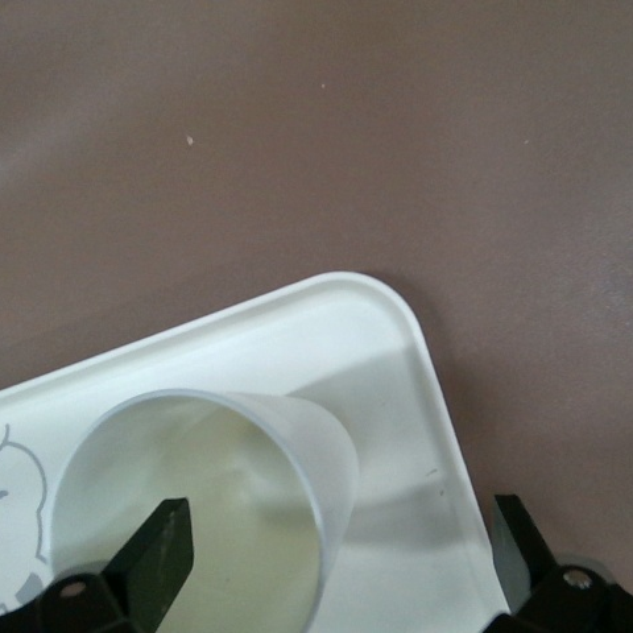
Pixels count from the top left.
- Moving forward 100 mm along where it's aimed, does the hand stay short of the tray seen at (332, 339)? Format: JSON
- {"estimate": false}
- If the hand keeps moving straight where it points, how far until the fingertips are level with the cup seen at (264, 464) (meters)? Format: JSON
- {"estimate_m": 0.044}
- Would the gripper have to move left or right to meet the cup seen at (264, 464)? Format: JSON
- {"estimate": "left"}
